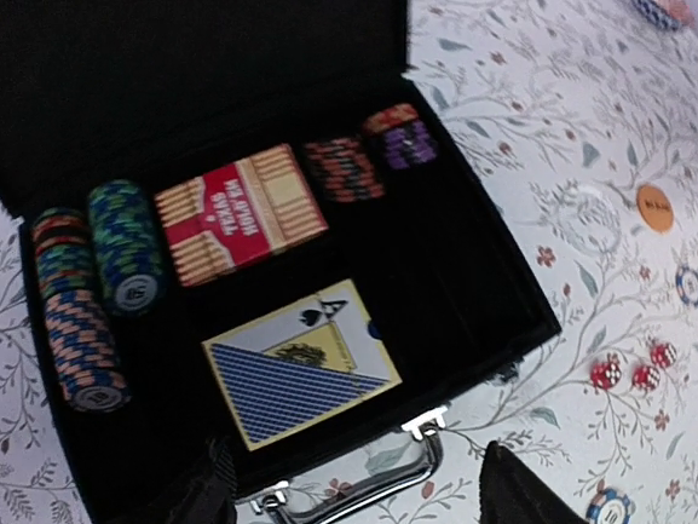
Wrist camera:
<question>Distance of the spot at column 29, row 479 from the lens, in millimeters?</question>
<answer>It's 192 millimeters away.</answer>
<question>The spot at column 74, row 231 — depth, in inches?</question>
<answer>8 inches.</answer>
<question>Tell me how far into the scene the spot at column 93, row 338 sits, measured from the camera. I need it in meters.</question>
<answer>The camera is 0.19 meters from the spot at column 93, row 338.</answer>
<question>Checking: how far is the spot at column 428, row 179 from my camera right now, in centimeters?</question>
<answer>About 26 centimeters from the camera.</answer>
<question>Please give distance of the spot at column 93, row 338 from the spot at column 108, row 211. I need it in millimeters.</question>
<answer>Around 73 millimeters.</answer>
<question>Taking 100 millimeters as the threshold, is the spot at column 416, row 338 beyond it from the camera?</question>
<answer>Yes</answer>
